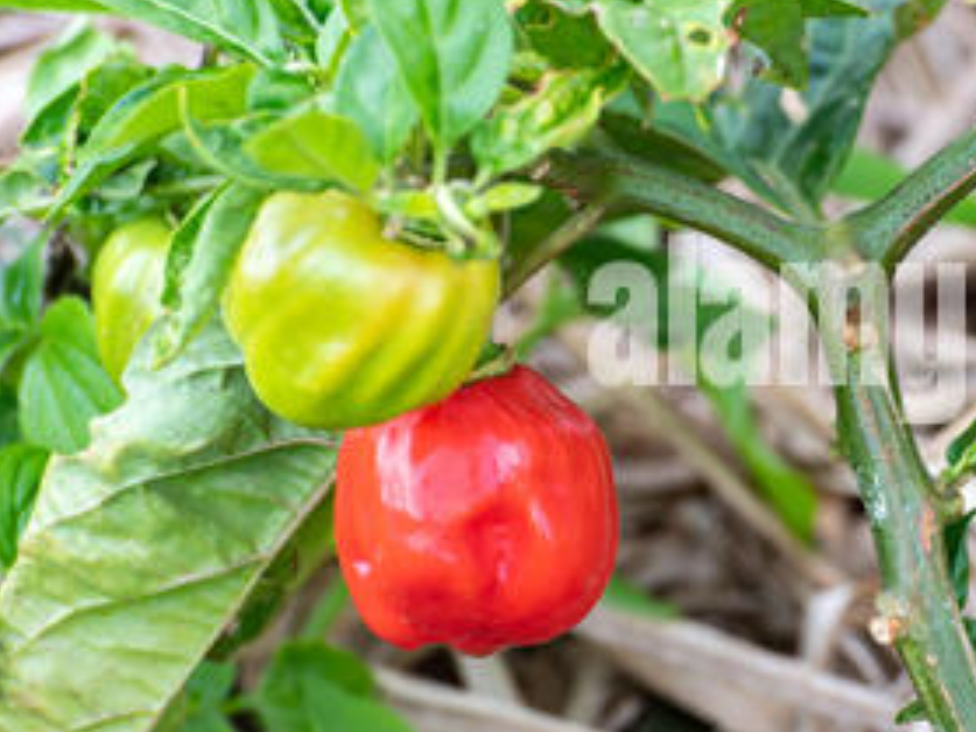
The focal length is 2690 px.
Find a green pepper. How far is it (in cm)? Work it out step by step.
Pixel: (351, 313)
Endpoints: (232, 278), (481, 351)
Size in pixels = √((481 - 232)² + (351 - 278)²) = 259 px
Physical size ≈ 3.9 cm
Distance from the camera = focal length × physical size / size in pixels = 2690 × 3.9 / 259 = 40.5 cm
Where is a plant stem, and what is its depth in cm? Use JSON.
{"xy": [918, 572], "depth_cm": 44.0}
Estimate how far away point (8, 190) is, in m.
0.473
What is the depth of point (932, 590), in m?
0.440
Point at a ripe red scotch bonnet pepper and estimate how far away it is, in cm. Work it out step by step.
Pixel: (477, 516)
Endpoints: (348, 583), (606, 453)
Size in pixels = √((606 - 348)² + (583 - 453)²) = 289 px
Physical size ≈ 4.9 cm
Distance from the camera = focal length × physical size / size in pixels = 2690 × 4.9 / 289 = 45.6 cm
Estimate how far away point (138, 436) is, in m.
0.478
